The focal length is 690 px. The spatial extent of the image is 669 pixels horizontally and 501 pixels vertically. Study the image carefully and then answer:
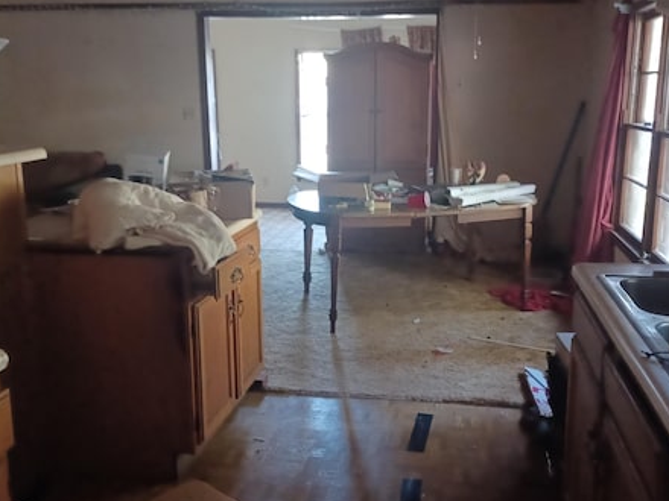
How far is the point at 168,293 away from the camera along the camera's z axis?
7.88 feet

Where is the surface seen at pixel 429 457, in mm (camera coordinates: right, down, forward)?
(371, 807, 2664)

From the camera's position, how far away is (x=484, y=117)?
5.67 metres

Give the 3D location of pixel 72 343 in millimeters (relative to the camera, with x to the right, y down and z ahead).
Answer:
(-930, 332, 2478)

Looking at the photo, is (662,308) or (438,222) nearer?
(662,308)

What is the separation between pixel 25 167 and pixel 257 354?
338cm

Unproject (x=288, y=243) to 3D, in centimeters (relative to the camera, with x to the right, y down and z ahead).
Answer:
(-43, -6, 640)

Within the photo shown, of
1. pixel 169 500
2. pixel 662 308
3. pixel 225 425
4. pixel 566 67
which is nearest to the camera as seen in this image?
pixel 662 308

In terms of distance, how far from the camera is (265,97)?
8149mm

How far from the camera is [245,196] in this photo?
10.1 feet

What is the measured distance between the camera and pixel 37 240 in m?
2.42

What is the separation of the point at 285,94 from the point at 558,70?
3.58m

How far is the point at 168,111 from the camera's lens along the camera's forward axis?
19.7ft

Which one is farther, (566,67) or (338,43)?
(338,43)

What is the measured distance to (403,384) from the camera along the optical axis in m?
3.32

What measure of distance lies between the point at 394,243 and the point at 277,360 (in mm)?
2550

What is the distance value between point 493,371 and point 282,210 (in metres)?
4.92

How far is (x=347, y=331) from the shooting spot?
4.07 m

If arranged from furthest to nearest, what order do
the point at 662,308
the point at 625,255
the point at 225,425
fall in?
the point at 625,255, the point at 225,425, the point at 662,308

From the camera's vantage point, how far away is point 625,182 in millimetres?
4425

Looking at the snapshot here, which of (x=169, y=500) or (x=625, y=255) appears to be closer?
(x=169, y=500)

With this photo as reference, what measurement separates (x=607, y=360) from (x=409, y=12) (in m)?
4.56

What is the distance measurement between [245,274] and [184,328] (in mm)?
546
